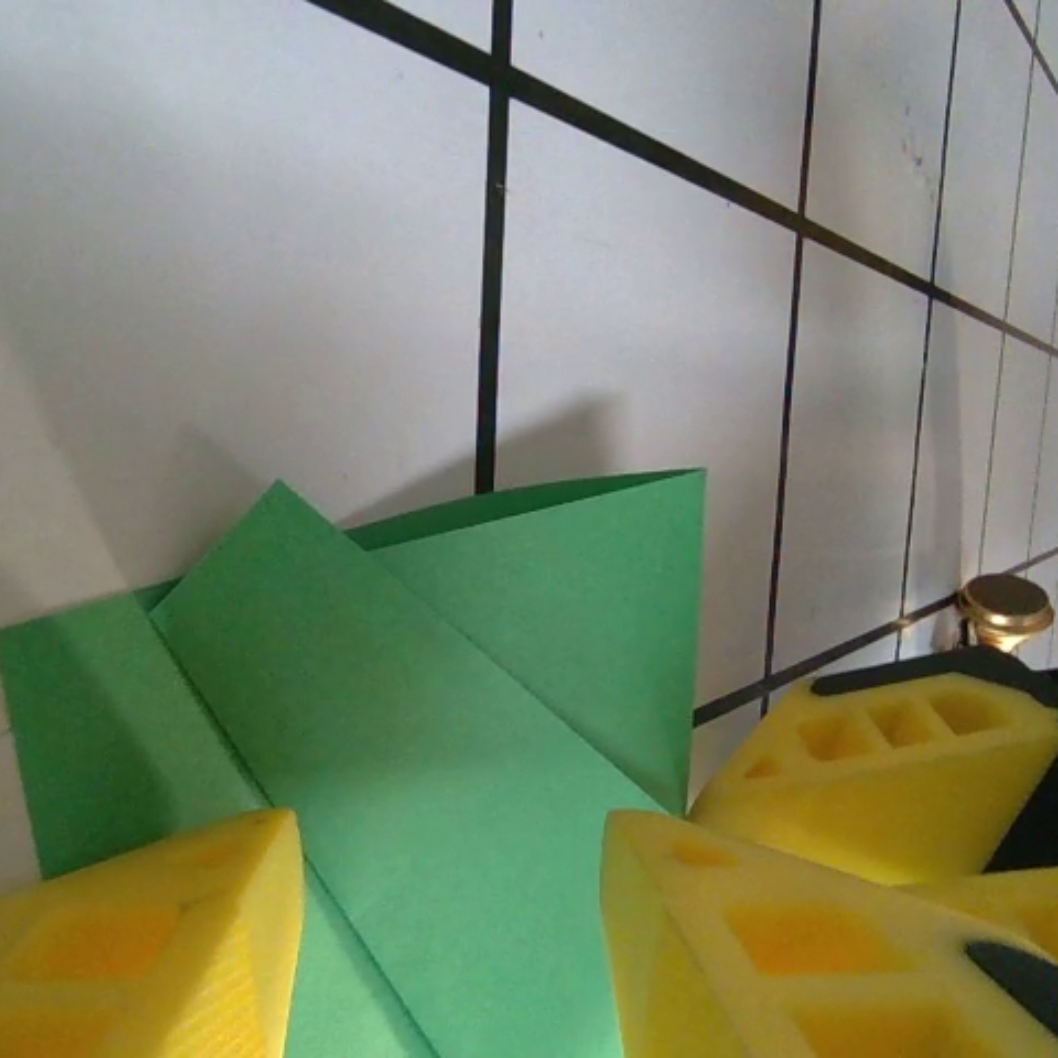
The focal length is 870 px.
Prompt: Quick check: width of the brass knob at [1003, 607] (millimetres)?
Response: 28

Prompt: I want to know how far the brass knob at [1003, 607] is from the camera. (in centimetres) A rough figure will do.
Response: 30

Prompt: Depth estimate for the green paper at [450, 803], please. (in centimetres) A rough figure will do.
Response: 10

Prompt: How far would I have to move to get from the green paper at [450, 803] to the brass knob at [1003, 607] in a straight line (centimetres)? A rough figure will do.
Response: 28

